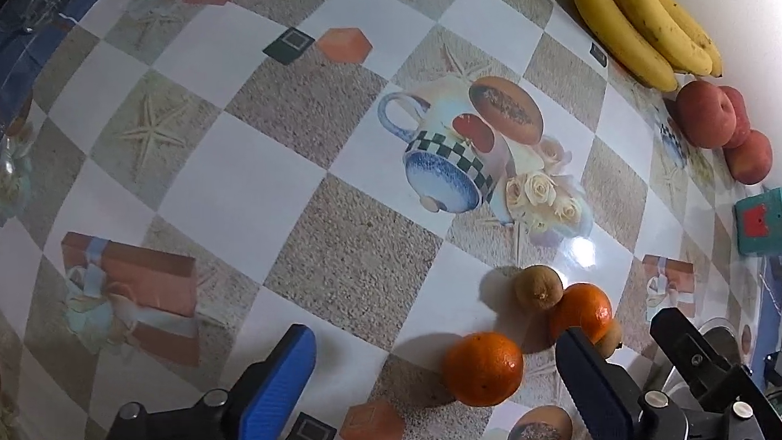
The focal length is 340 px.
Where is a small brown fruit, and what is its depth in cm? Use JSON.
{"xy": [539, 287], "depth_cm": 16.1}
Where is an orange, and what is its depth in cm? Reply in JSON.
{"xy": [484, 368], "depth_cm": 13.5}
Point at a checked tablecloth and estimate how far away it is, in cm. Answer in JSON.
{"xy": [296, 187], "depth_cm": 14.8}
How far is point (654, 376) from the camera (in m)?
0.213
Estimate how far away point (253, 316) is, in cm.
13.3
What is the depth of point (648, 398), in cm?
7.0
